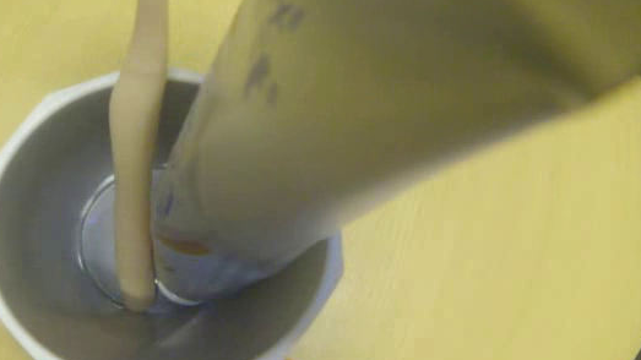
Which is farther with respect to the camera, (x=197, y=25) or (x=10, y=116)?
(x=197, y=25)

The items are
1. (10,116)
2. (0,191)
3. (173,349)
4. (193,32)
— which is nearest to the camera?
(0,191)

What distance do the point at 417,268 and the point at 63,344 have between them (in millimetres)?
189

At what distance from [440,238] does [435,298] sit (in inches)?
1.54

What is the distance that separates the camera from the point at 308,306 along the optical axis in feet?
0.256

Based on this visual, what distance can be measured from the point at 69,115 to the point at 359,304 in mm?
176

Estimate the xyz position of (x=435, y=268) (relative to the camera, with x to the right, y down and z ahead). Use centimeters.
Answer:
(7.2, 5.8, 22.2)

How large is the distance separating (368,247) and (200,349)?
0.441 ft

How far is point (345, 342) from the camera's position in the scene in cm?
19.4

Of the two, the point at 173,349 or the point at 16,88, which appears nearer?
the point at 173,349

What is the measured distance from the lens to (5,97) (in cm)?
15.4

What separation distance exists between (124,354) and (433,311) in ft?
0.607

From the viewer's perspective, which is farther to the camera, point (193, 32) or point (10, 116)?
point (193, 32)

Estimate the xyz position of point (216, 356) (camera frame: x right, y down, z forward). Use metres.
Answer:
(-0.019, 0.046, 0.079)

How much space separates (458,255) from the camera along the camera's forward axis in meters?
0.230

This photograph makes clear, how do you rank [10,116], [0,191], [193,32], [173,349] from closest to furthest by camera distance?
[0,191] → [173,349] → [10,116] → [193,32]

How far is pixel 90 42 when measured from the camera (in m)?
0.178

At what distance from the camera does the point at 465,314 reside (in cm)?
22.5

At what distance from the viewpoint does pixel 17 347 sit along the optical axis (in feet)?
0.441

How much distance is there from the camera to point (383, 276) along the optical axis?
209 mm

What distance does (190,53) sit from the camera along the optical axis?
199 millimetres

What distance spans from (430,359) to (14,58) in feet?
1.035

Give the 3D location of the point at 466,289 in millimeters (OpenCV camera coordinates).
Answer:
(98, 76, 228)
